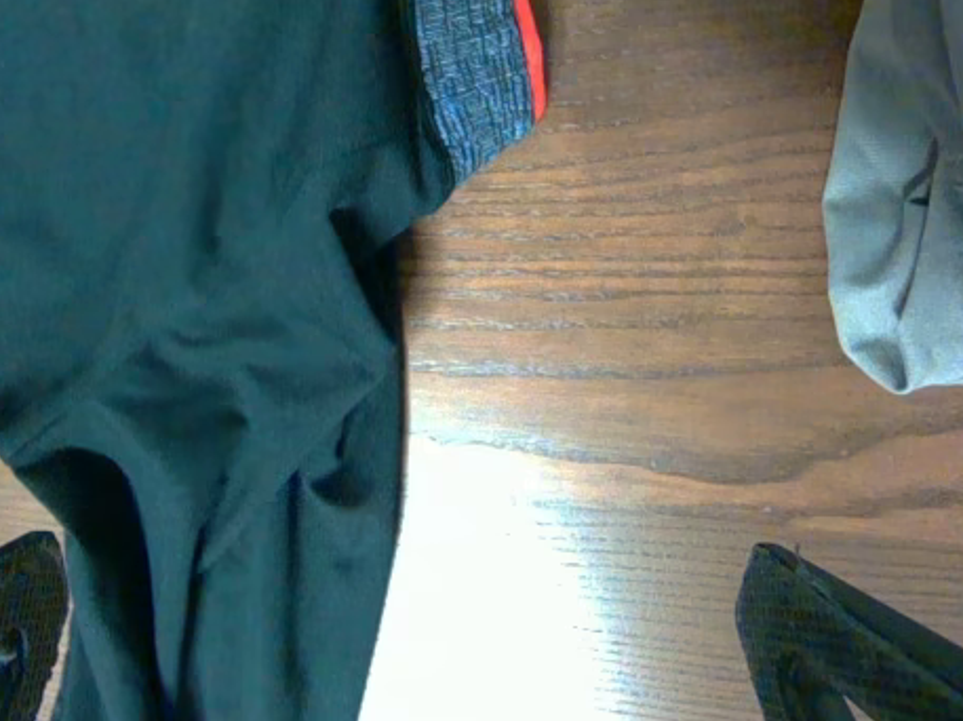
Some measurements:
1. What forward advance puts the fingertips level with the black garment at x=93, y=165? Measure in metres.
Around 0.212 metres.
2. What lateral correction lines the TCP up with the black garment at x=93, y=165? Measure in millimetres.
Left: 128 millimetres.
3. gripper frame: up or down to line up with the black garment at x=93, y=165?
Up.
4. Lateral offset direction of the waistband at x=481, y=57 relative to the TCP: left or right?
Right.
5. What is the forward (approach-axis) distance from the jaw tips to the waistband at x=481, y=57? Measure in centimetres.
Around 16.2 centimetres.
